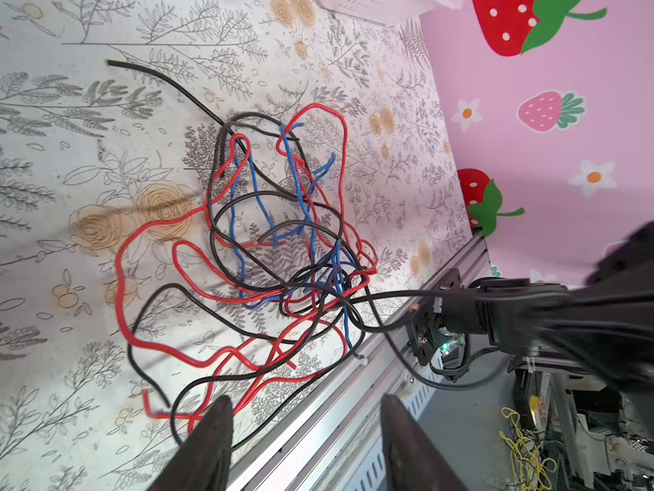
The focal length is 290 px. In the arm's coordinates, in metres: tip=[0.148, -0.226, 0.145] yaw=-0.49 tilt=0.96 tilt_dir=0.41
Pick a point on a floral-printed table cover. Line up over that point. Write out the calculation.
Floral-printed table cover: at (56, 150)
Where the gripper would land: (166, 365)
Gap right in the picture ≈ -0.074 m
Gap up in the picture ≈ 0.118 m
Picture right, in the arm's axes = (cos(yaw), sin(yaw)) = (cos(-0.49), sin(-0.49)) = (0.882, -0.471)
Picture up, in the arm's axes = (-sin(yaw), cos(yaw)) = (0.471, 0.882)
Move = gap right × picture right + gap up × picture up = -0.074 × (0.882, -0.471) + 0.118 × (0.471, 0.882) = (-0.010, 0.139) m
Target = tip + move = (0.148, -0.226) + (-0.010, 0.139) = (0.138, -0.087) m
Length of the move = √((-0.010)² + 0.139²) = 0.139 m
Lined up before moving (within 0.02 m)? 0.139 ≥ 0.02, so no
